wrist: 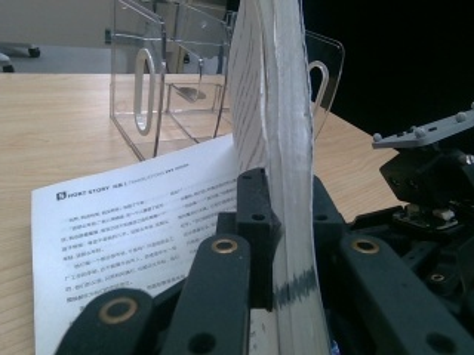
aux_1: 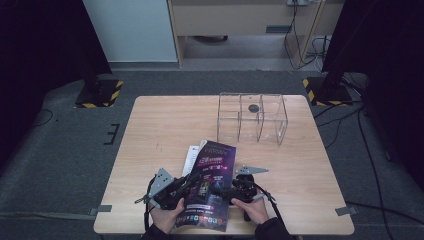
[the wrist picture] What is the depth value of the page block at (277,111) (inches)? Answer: 3.3 inches
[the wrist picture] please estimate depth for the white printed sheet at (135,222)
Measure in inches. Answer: 9.1 inches
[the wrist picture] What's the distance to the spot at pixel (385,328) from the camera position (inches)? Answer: 2.0 inches
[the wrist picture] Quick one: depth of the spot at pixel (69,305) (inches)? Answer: 7.5 inches
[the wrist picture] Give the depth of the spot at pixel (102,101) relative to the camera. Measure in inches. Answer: 17.0 inches
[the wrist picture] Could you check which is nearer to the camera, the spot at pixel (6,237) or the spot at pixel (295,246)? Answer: the spot at pixel (295,246)
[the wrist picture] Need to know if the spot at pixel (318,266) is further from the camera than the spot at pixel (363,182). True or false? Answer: false
